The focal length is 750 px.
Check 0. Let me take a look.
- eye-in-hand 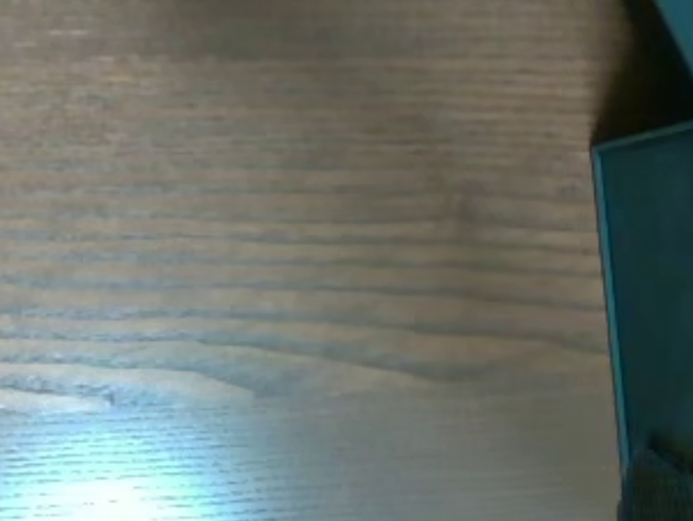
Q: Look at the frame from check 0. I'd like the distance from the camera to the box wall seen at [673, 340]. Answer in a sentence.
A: From where the picture was taken, the box wall seen at [673, 340] is about 0.304 metres away.
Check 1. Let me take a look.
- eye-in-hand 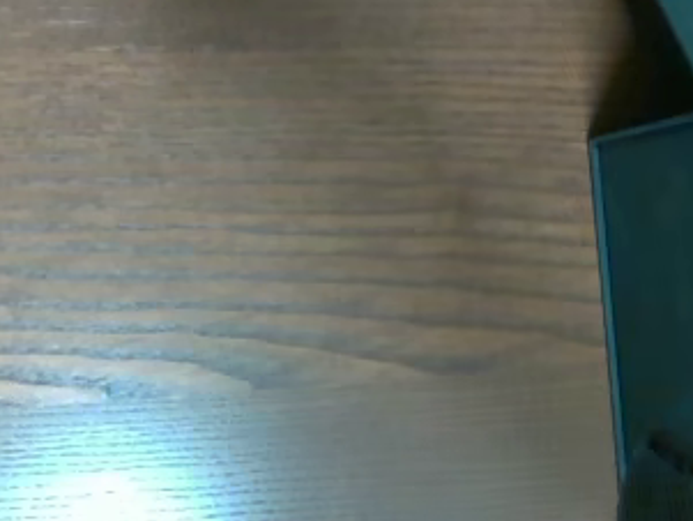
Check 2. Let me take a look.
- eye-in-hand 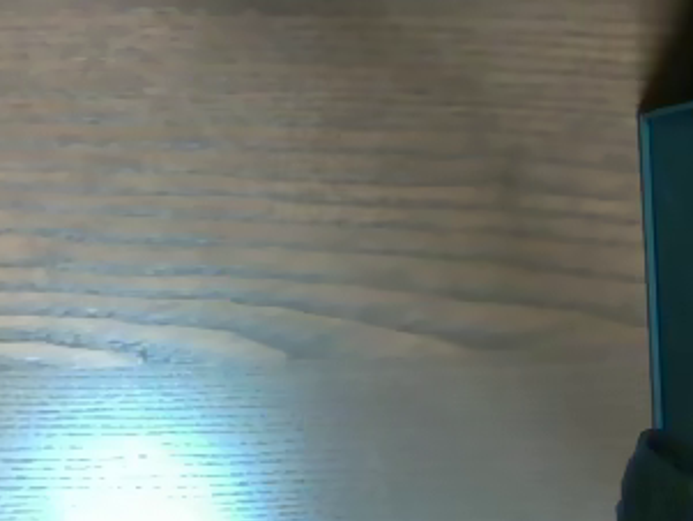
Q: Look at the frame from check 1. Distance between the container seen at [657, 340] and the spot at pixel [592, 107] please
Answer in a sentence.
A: The estimated distance from the spot at pixel [592, 107] to the container seen at [657, 340] is 0.104 metres.
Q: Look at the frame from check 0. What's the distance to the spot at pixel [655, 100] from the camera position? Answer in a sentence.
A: The photo places the spot at pixel [655, 100] at a depth of 0.348 metres.
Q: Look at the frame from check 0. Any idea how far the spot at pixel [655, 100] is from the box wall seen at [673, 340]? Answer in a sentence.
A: The distance from the spot at pixel [655, 100] to the box wall seen at [673, 340] is 0.113 metres.
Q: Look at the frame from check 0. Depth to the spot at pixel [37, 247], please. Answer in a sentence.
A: The camera sees the spot at pixel [37, 247] at a depth of 0.296 metres.
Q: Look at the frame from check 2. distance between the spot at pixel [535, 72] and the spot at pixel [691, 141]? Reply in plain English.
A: Straight-line distance, the spot at pixel [535, 72] to the spot at pixel [691, 141]: 0.067 metres.
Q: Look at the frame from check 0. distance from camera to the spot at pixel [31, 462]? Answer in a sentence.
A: The camera depth at the spot at pixel [31, 462] is 0.298 metres.
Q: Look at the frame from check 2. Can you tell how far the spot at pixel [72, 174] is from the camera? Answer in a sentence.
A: The spot at pixel [72, 174] sits 0.293 metres from the camera.
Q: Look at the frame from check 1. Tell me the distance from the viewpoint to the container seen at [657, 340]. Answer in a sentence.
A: Judging by eye, the container seen at [657, 340] is 0.313 metres from the camera.
